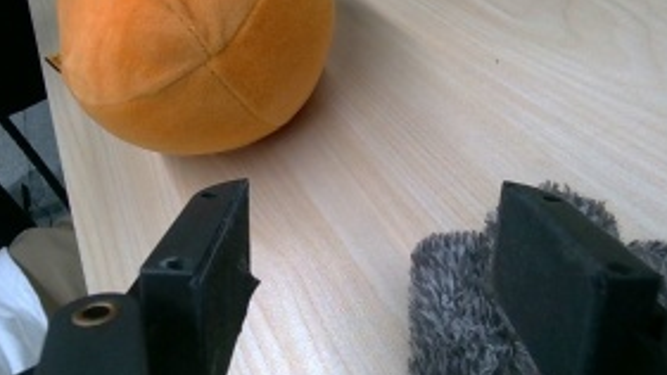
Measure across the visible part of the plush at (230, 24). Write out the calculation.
True span ≈ 10.7 cm
Edge pixels: (58, 24), (333, 24)
Span in pixels = 333 - 58 = 275 px
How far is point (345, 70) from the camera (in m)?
0.254
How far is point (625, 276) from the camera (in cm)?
6.7
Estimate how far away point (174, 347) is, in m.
0.072
